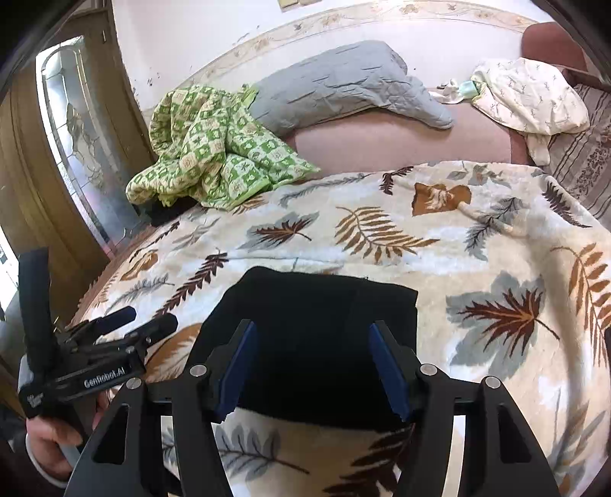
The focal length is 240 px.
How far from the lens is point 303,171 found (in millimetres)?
574

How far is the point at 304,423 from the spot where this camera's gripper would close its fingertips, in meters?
0.110

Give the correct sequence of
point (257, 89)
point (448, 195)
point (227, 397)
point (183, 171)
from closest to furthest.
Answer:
point (227, 397)
point (448, 195)
point (183, 171)
point (257, 89)

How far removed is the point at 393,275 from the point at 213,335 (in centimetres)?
22.2

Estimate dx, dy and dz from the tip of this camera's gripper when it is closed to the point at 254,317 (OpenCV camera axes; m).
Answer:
(-0.060, 0.018, 0.102)

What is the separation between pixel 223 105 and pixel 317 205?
0.457 metres

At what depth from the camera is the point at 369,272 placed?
0.300 metres

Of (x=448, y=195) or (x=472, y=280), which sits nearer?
(x=472, y=280)

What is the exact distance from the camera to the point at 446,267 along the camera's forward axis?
0.266 meters

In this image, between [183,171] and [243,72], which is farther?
[243,72]

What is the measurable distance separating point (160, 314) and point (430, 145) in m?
0.709

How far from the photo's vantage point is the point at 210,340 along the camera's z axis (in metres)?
0.215

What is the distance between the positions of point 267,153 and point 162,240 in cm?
39.9

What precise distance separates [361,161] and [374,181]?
0.403 ft

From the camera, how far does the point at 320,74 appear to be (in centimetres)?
48.3

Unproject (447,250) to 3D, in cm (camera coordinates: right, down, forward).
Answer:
(18.9, -1.8, 28.8)

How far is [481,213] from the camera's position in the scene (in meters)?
0.307

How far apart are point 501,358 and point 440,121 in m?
0.525

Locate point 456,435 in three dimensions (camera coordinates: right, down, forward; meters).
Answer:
(0.115, 0.136, 0.122)

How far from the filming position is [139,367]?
10.8 centimetres

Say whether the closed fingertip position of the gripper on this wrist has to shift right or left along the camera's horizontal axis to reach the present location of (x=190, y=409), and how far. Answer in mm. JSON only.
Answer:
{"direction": "left", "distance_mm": 39}

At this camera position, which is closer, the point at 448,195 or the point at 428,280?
the point at 428,280

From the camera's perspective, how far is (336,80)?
1.507ft

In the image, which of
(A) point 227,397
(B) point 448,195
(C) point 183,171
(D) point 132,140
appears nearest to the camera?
(A) point 227,397

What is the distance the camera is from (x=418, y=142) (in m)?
0.507

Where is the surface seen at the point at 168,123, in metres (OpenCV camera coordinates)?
(-0.478, -0.470, 0.577)

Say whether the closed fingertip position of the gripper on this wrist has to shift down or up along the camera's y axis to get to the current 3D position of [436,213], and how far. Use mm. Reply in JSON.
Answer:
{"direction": "up", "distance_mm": 123}
